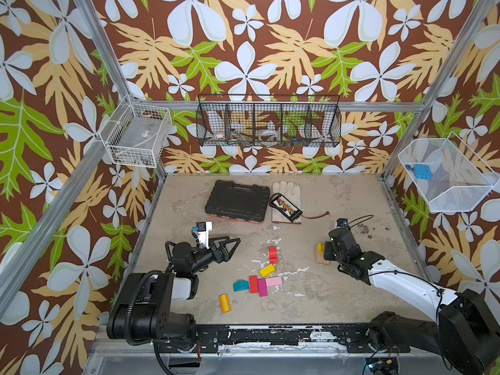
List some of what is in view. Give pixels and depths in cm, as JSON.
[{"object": "red arch block", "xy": [274, 253], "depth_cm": 94.2}, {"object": "blue object in basket", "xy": [423, 171], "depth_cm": 87.4}, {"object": "black base rail", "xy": [367, 337], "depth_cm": 74.4}, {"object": "black wire basket", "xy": [295, 120], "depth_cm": 98.5}, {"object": "yellow rectangular block", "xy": [269, 269], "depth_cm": 90.4}, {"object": "red square block", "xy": [253, 285], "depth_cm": 86.3}]
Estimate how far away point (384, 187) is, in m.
1.214
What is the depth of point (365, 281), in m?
0.616
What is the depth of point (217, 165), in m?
1.233
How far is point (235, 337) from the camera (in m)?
0.763
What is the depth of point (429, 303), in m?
0.463
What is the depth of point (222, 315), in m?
0.808
